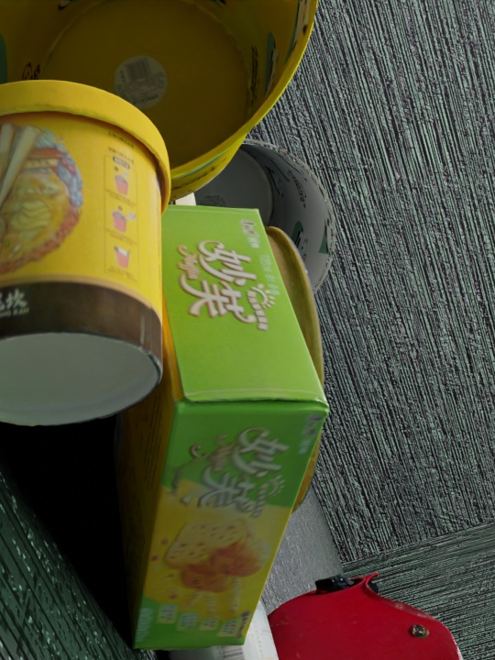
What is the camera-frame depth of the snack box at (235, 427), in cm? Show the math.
Opposite edges: (254, 209), (159, 649)
Actual size across the view ≈ 25.2 cm
Apparent size = √((254 - 159)² + (649 - 209)²) = 450 px
Focal length ≈ 840 px
Depth = focal length · actual size / apparent size = 840 · 25.2 / 450 = 47.0 cm
